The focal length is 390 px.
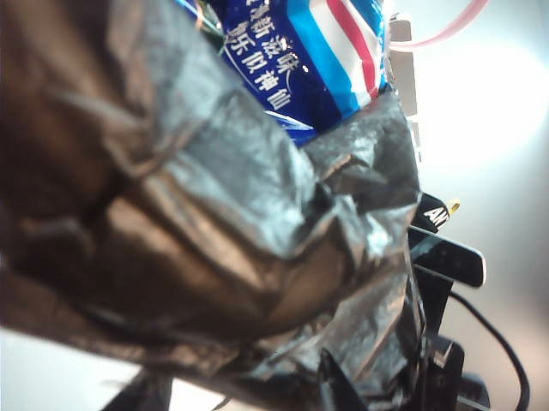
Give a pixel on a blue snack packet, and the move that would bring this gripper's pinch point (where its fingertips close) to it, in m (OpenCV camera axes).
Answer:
[300,60], offset (0.017, -0.102, 0.076)

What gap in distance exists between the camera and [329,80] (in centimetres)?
17.6

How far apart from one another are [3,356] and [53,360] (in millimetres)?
42

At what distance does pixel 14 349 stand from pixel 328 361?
11.55 inches

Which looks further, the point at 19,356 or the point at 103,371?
the point at 103,371

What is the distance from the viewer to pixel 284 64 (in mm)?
169

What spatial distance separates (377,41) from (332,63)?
2.9cm

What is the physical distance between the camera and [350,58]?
0.584ft

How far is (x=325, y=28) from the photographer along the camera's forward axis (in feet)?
0.562

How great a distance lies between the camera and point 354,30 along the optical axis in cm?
17.6

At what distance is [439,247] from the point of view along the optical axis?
261 mm

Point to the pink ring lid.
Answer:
(455, 26)

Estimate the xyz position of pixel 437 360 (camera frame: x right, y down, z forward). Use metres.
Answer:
(0.090, 0.089, 0.226)

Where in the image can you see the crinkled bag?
(215,223)

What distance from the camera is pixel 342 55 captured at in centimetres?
17.6

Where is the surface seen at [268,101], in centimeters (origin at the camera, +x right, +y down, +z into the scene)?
(-0.6, -4.6, 17.1)

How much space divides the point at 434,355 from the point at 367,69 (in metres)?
0.164

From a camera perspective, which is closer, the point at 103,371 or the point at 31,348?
the point at 31,348

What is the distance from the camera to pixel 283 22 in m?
0.163
